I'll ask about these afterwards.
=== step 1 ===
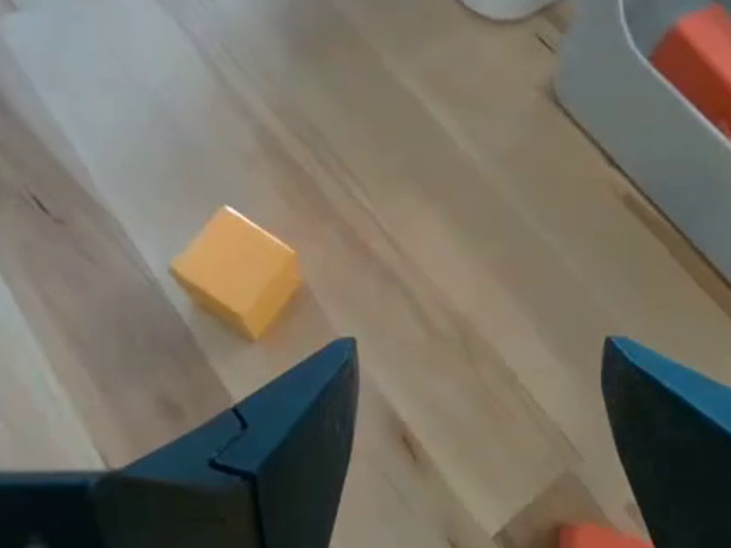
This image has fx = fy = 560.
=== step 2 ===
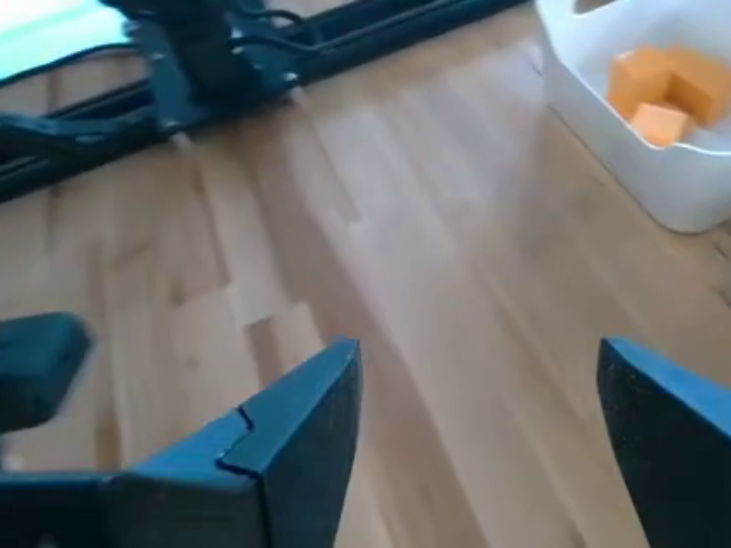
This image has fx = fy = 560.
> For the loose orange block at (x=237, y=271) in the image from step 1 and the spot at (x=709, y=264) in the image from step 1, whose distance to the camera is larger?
spot at (x=709, y=264) in the image from step 1
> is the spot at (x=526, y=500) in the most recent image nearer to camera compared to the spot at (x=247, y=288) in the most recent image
yes
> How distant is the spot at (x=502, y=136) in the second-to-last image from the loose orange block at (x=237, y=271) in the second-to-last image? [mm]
140
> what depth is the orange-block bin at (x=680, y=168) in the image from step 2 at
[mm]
300
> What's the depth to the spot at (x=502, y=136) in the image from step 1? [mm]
255
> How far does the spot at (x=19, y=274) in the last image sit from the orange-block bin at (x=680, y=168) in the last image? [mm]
476
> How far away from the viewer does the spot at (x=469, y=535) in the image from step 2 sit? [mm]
282
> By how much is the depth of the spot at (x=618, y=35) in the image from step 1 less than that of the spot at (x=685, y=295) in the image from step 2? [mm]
129
